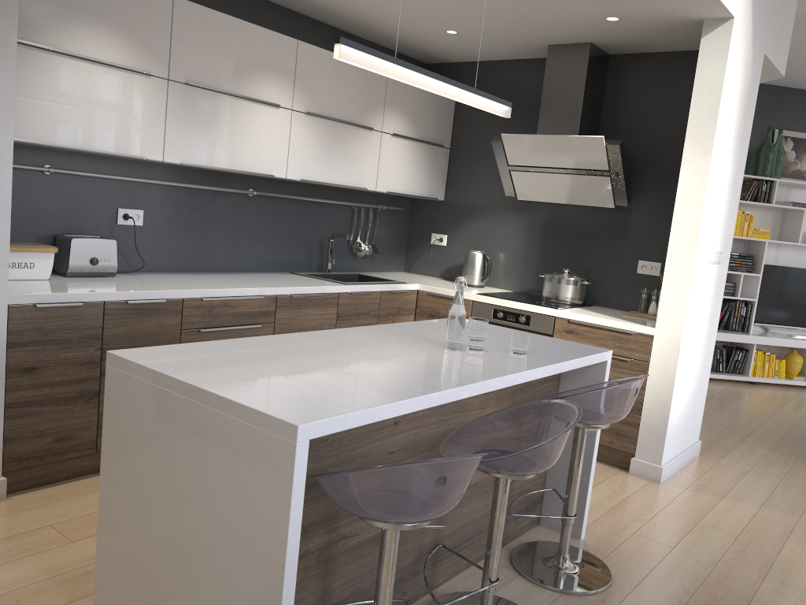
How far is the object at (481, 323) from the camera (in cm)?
263.9
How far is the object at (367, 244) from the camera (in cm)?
518.5
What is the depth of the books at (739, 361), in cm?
715.0
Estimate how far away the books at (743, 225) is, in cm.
703.7
